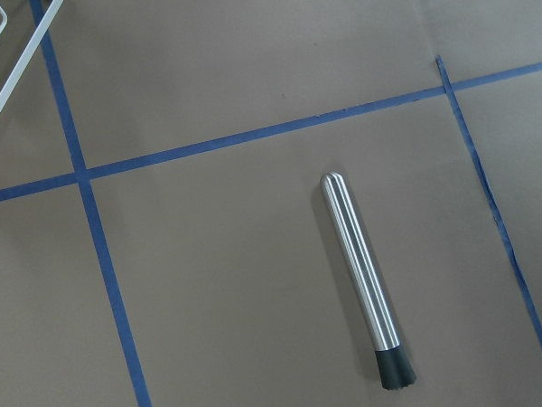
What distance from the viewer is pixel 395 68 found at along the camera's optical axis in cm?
47.1

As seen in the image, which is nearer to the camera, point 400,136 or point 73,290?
point 73,290

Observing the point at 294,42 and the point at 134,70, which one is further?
the point at 294,42

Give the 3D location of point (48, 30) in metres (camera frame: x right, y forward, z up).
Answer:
(-0.207, 0.387, 0.161)

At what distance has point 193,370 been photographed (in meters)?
0.367

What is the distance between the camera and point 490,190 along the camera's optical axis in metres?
0.472

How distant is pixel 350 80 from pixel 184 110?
0.598 ft

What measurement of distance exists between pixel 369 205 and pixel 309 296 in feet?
0.370

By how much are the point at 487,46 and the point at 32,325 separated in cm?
56.6

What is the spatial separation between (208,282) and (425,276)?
22.4 centimetres

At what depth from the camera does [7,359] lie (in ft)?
1.098

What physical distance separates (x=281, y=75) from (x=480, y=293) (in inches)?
12.27

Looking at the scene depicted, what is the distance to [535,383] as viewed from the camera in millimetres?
444

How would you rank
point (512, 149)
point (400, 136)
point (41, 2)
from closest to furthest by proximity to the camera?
point (41, 2)
point (400, 136)
point (512, 149)

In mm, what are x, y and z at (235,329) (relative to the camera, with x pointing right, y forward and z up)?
(-32, 381, -114)

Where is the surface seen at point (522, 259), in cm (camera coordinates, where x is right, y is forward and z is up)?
(28.0, 46.8, -6.2)

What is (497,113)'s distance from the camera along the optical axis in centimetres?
49.5

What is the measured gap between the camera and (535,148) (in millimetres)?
500

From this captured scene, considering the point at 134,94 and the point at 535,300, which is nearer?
the point at 134,94

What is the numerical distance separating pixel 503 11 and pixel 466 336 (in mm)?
399

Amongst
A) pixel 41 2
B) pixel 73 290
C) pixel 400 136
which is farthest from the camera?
pixel 400 136

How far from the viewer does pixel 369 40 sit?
1.541 ft

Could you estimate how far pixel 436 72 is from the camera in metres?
0.484
